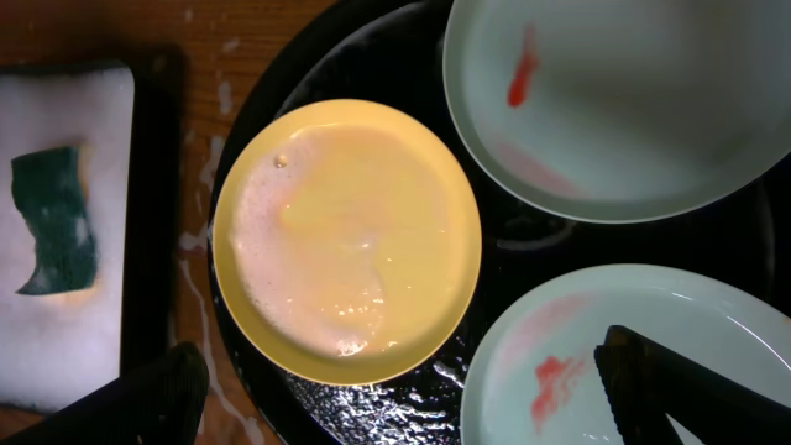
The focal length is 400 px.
Suppose the green sponge were carried across to the other side of the gripper. Would the gripper then be to the right of it, as the camera sees it? Format: JSON
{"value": "no"}

Does the left side of the frame lie nearer to the green sponge than the right side does? Format: JSON
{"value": "yes"}

